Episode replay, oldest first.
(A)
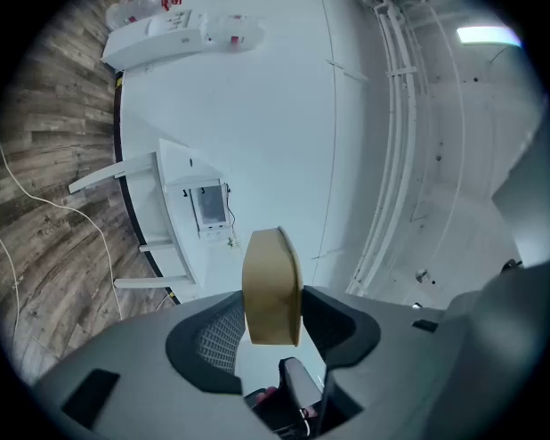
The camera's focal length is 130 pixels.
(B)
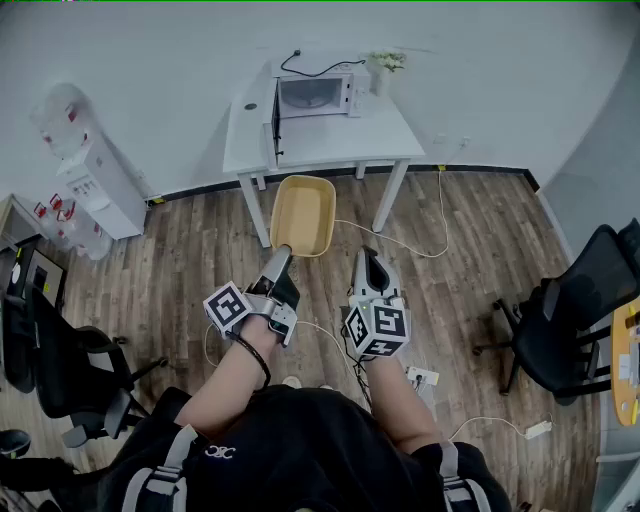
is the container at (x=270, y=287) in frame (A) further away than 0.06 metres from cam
Yes.

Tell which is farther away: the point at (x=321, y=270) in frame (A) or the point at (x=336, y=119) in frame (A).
The point at (x=321, y=270) in frame (A).

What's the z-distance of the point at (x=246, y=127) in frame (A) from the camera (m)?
1.08 metres.

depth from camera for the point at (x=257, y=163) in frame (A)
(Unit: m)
1.24 metres.

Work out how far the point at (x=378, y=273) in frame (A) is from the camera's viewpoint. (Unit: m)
2.07 metres.

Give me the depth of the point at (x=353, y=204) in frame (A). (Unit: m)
1.90 metres.

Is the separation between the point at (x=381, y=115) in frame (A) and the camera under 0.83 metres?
No.

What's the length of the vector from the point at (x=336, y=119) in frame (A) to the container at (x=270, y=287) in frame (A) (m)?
1.89 metres.

